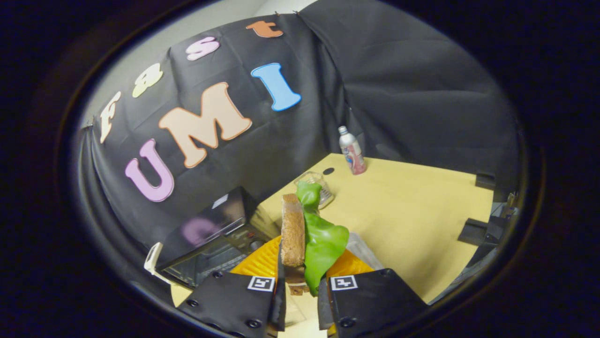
In this picture, how far from the camera is pixel 255,132 (mm)? Number only.

662

So which is further, pixel 381,211 or the toaster oven at 211,243?

pixel 381,211

How much further from the camera does the tan desk at 412,211 appear to be than the food at 309,239 (mm)? Number only.

190

